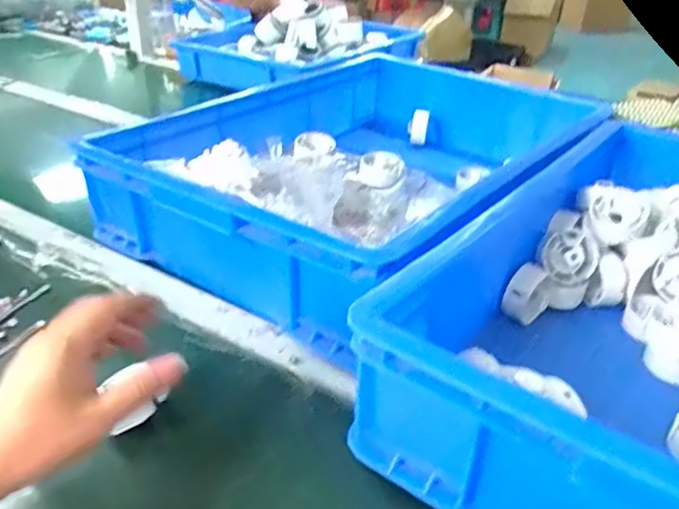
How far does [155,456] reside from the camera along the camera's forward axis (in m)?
0.436

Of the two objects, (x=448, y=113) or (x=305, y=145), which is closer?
(x=305, y=145)

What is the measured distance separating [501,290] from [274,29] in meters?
0.972

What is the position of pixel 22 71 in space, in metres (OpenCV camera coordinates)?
(-0.970, -0.560, 1.787)

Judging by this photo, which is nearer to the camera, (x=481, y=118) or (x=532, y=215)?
(x=532, y=215)

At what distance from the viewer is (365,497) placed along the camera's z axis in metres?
0.411

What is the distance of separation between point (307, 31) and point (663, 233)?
0.944 m

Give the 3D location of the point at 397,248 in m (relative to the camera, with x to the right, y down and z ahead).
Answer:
(0.045, -0.005, 0.454)

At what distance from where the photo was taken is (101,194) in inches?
25.54

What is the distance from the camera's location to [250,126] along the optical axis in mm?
843

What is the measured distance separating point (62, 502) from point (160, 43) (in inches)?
53.09

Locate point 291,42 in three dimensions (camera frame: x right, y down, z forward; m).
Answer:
(-0.102, -0.456, 1.257)

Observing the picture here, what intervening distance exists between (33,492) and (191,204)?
0.875ft

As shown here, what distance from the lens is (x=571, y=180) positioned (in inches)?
24.70

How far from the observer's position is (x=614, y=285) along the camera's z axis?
23.04 inches

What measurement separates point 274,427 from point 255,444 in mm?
20

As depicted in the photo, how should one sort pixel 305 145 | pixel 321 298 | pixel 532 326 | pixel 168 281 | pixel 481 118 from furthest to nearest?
1. pixel 481 118
2. pixel 305 145
3. pixel 168 281
4. pixel 532 326
5. pixel 321 298

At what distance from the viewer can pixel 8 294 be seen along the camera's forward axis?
606mm

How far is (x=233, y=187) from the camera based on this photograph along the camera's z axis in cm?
55.1

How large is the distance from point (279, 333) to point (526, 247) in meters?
0.255

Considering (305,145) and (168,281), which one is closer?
(168,281)

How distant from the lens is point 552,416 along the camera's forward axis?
1.007 feet

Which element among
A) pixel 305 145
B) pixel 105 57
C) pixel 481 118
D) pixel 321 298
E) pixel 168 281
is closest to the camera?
pixel 321 298
